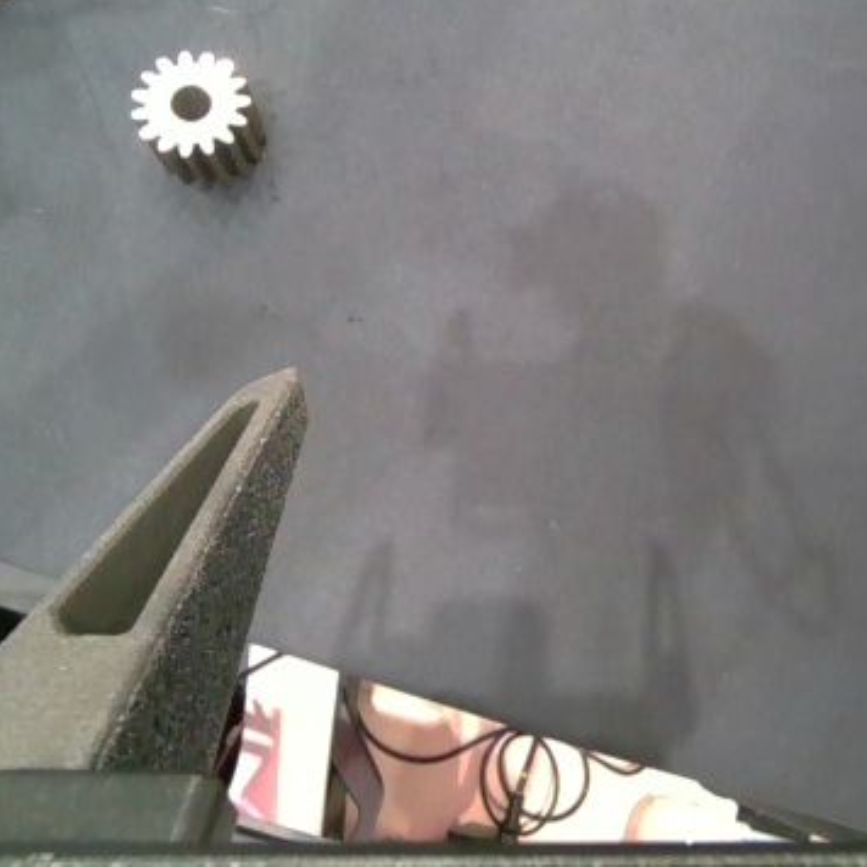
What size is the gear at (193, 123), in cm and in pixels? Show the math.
Actual size ≈ 4.2 cm
Opposite edges: (156, 154), (244, 82)
Size in the image = √((244 − 156)² + (154 − 82)²) = 114 px
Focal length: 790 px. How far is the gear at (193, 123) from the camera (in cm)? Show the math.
Depth = focal length × actual size ÷ size in the image = 790 × 4.2 ÷ 114 = 29.1 cm
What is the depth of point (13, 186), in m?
0.299
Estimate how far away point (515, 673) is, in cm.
28.5
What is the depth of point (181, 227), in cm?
30.1
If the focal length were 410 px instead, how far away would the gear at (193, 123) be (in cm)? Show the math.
Depth = focal length × actual size ÷ size in the image = 410 × 4.2 ÷ 114 = 15.1 cm
